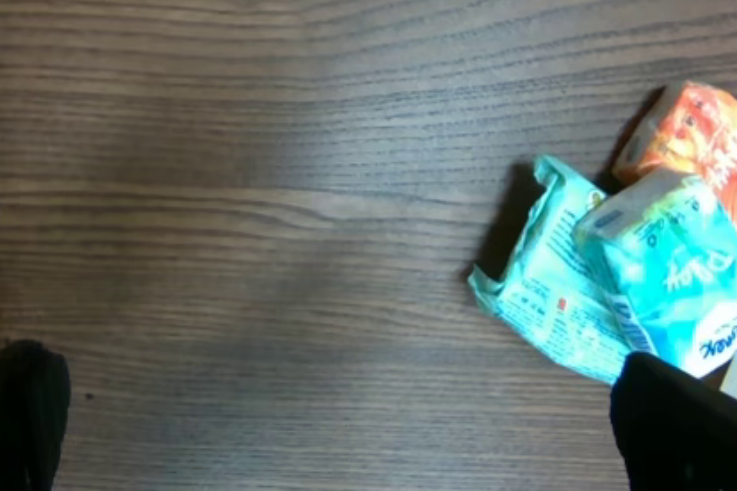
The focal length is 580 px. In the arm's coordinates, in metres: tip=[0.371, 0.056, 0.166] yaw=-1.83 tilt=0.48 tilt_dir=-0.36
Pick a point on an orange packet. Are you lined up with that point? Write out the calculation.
Orange packet: pixel (707, 136)
Going straight down, the gripper lands at: (314, 252)
Offset right in the picture ≈ 0.171 m
Offset up in the picture ≈ 0.054 m
Picture right, in the arm's axes = (cos(yaw), sin(yaw)) = (cos(-1.83), sin(-1.83)) = (-0.256, -0.967)
Picture up, in the arm's axes = (-sin(yaw), cos(yaw)) = (0.967, -0.256)
Move = offset right × picture right + offset up × picture up = 0.171 × (-0.256, -0.967) + 0.054 × (0.967, -0.256) = (0.008, -0.179) m
New position = tip + move = (0.371, 0.056) + (0.008, -0.179) = (0.379, -0.123) m
Length of the move = √(0.008² + (-0.179)²) = 0.179 m
Lined up (within 0.02 m)? 0.179 ≥ 0.02, so no
